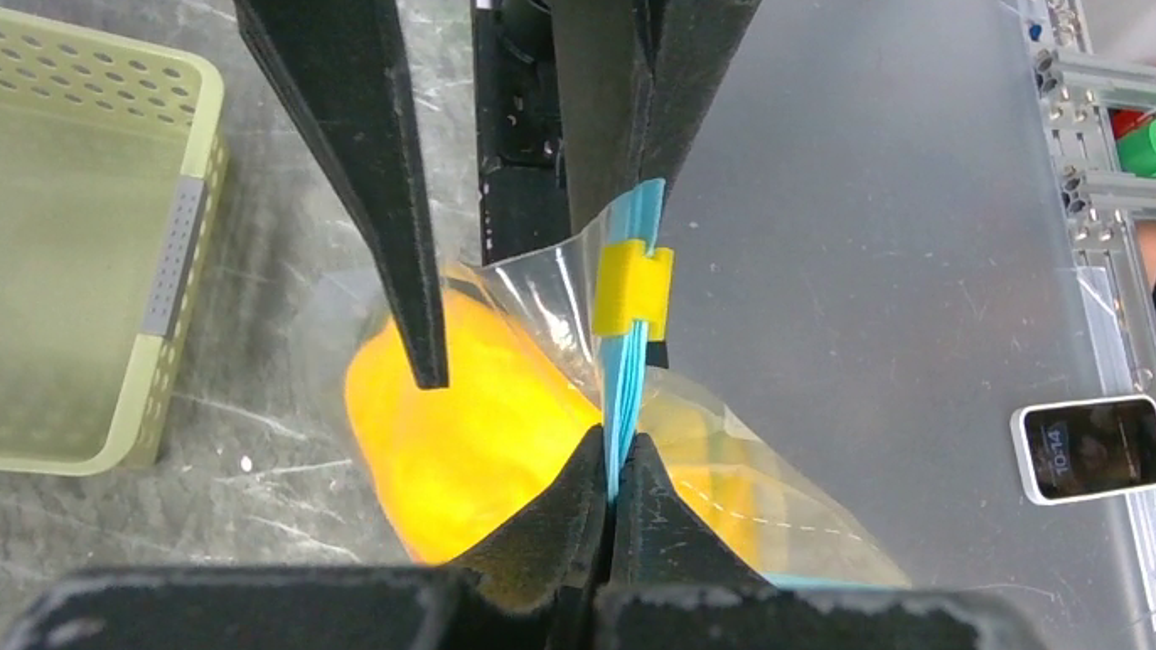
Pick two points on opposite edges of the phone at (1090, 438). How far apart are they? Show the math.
Actual size ≈ 7.5 cm
Edge pixels: (1085, 402), (1099, 497)
Size in the image = √((1099 − 1085)² + (497 − 402)²) = 96 px
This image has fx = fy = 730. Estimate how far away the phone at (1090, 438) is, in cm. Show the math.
Depth = focal length × actual size / size in the image = 730 × 7.5 / 96 = 57.0 cm
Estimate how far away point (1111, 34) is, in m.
1.49
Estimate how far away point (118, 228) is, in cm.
40.5
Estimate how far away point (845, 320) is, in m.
0.54
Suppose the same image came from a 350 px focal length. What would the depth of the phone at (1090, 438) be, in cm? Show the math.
Depth = focal length × actual size / size in the image = 350 × 7.5 / 96 = 27.3 cm
